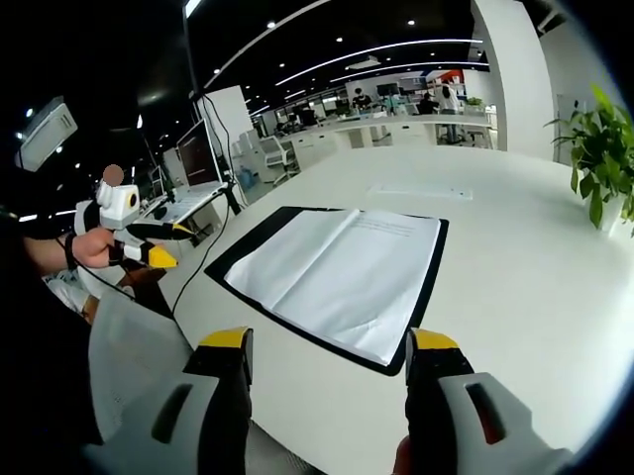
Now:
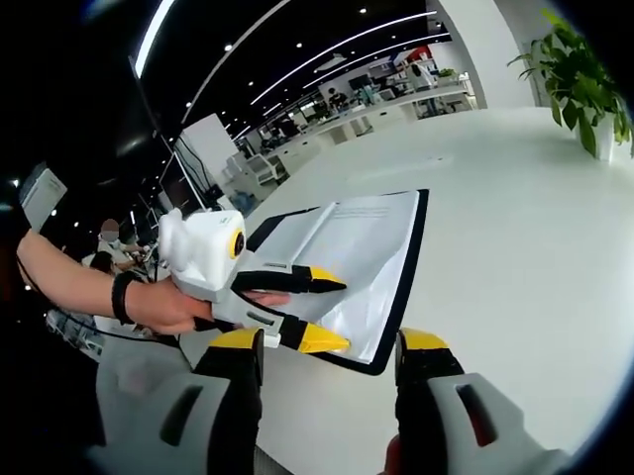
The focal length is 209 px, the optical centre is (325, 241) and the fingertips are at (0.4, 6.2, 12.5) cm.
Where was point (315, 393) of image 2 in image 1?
[325, 382]
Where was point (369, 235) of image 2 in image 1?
[392, 251]
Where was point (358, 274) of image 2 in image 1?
[380, 287]
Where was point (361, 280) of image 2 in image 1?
[383, 293]
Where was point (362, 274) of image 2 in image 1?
[384, 288]
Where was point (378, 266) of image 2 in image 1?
[400, 284]
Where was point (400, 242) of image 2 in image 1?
[420, 267]
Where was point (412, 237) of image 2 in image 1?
[431, 264]
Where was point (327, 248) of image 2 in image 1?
[351, 255]
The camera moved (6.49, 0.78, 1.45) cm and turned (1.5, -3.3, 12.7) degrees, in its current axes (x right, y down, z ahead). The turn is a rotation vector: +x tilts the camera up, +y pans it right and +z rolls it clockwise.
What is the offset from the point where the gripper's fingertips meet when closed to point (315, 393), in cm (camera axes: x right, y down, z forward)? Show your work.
In image 1: (325, 382)
Lens distortion: too large to triangulate
Depth ≈ 16.8 cm
Right of the camera ≈ -1.0 cm
Down from the camera ≈ 15.1 cm
Offset = (right, down, depth) − fingertips = (-1.0, 15.1, 16.8) − (0.4, 6.2, 12.5) = (-1.4, 8.9, 4.3) cm
If I closed now, would that point be between the fingertips? no
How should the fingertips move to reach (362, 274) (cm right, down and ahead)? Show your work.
In image 1: (384, 288)
Lens distortion: too large to triangulate
Depth ≈ 25.5 cm
Right of the camera = (x − centre x) × depth / focal length = (362 − 325) × 25.5 / 209 = 4.5 cm
Down from the camera = (y − centre y) × depth / focal length = (274 − 241) × 25.5 / 209 = 4.0 cm
Offset = (right, down, depth) − fingertips = (4.5, 4.0, 25.5) − (0.4, 6.2, 12.5) = (4.1, -2.2, 13.0) cm
If I closed now, would that point be between the fingertips? no
